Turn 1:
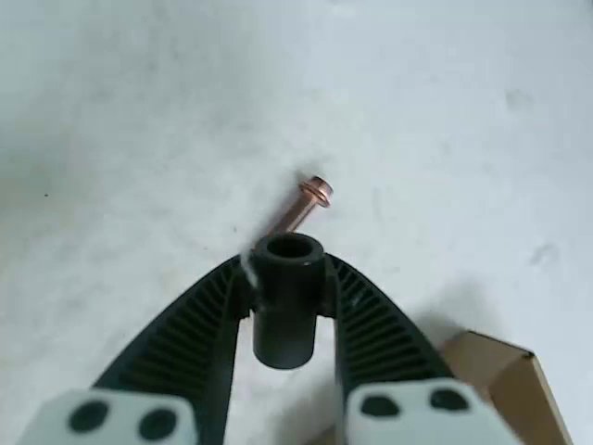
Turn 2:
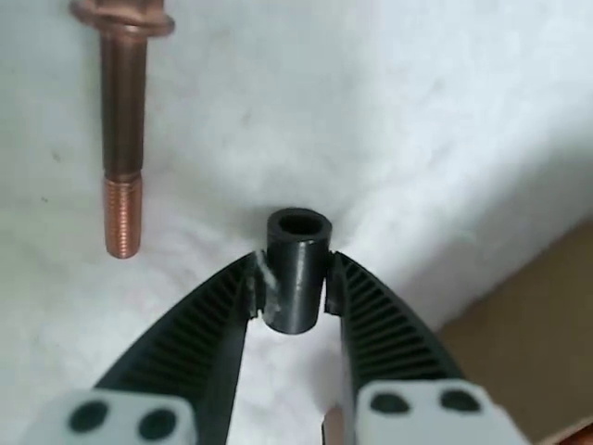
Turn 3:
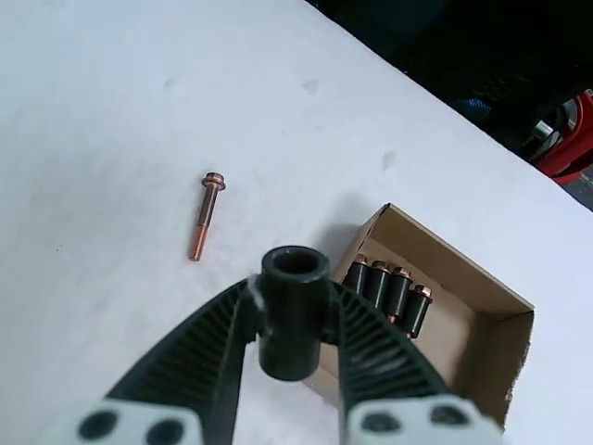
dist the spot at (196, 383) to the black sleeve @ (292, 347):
4.3 cm
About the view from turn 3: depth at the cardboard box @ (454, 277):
37.3 cm
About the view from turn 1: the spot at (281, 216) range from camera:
23.4 cm
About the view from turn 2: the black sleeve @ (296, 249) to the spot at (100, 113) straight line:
7.1 cm
